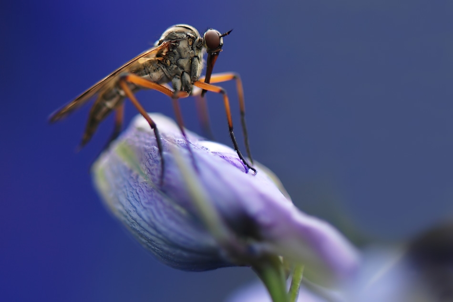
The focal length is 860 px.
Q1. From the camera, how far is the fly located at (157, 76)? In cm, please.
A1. 4.5cm

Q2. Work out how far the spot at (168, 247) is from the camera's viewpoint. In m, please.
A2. 0.033m

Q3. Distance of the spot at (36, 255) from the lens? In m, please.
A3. 0.061m

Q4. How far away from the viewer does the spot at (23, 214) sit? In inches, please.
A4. 2.4in

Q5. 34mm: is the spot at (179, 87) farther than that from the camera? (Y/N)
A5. Y

